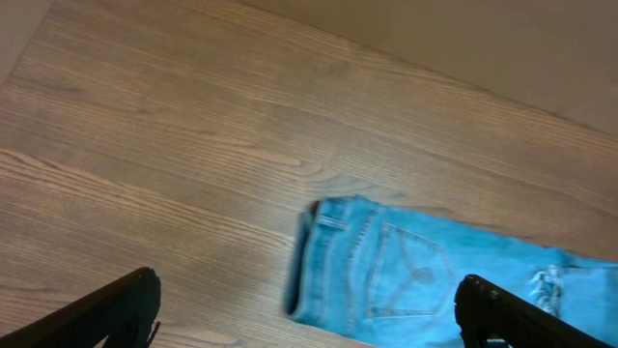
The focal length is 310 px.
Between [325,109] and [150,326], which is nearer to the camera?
[150,326]

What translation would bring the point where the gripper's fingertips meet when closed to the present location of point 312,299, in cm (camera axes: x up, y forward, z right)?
(-15.5, 38.0, 0.4)

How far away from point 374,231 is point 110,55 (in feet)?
1.72

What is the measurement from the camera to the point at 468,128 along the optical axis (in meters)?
0.59

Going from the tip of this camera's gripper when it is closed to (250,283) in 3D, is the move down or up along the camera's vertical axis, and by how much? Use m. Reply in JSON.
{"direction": "down", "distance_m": 0.130}

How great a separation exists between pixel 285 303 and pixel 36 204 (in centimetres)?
38.9

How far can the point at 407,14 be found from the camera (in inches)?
19.25

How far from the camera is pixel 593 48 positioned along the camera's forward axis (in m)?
0.45

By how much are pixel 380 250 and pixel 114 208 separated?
16.33 inches

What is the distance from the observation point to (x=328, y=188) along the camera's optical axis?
1.712 ft

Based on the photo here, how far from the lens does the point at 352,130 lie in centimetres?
55.2

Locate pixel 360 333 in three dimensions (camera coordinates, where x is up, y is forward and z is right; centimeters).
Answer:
(-24.0, 47.1, 7.6)

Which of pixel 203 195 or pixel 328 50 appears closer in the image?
pixel 203 195

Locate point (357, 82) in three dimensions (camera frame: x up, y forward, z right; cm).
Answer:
(16.9, 57.6, 8.7)

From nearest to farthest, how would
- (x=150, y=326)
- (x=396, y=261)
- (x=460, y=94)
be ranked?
(x=150, y=326), (x=396, y=261), (x=460, y=94)

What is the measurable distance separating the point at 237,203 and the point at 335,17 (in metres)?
0.36

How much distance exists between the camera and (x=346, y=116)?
556 millimetres

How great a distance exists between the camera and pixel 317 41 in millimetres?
582

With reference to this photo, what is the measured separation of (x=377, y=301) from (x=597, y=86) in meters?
0.51

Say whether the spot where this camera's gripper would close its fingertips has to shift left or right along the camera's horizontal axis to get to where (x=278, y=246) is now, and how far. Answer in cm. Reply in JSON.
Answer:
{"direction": "left", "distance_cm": 4.8}

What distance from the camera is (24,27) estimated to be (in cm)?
50.3

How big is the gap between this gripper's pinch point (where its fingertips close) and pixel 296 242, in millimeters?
406

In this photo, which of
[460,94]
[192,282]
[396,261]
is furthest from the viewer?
[460,94]

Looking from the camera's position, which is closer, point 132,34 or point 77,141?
point 77,141

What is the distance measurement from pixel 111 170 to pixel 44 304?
0.651 ft

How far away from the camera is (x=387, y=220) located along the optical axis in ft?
1.71

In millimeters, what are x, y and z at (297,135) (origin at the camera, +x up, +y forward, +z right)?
(66, 534, -21)
